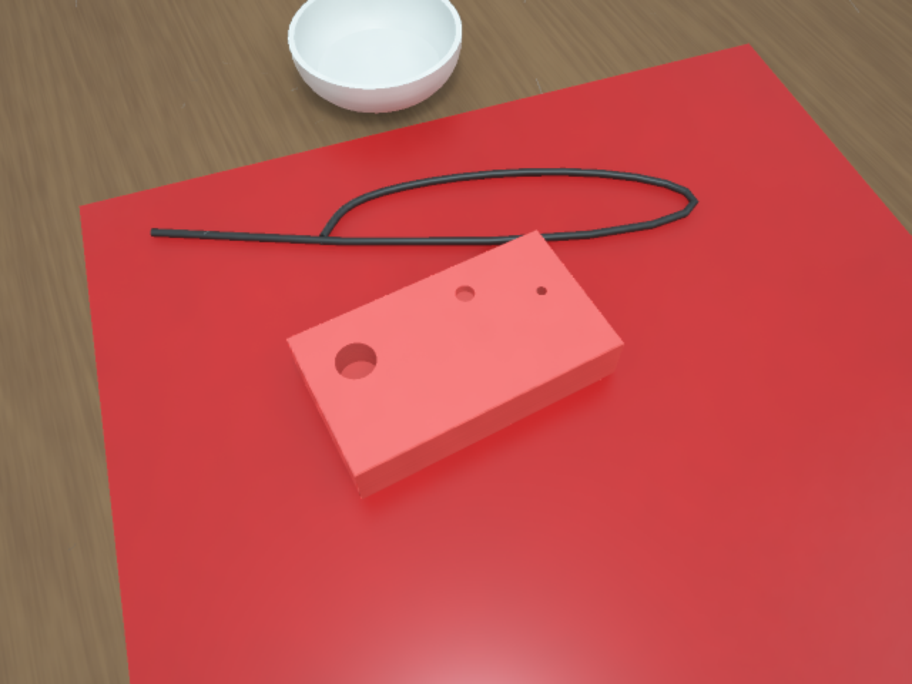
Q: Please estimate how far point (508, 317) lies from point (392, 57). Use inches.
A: ~7 inches
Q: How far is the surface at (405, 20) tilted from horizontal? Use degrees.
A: ~52 degrees
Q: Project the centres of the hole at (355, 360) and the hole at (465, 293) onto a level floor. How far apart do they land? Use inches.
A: ~2 inches
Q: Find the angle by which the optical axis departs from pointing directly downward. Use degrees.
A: ~31 degrees
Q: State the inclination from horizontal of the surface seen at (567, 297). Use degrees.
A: ~0 degrees
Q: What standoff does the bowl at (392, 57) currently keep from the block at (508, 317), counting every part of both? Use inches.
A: ~4 inches
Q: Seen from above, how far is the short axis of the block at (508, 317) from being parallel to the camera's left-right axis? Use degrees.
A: ~62 degrees
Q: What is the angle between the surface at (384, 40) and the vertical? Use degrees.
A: ~90 degrees
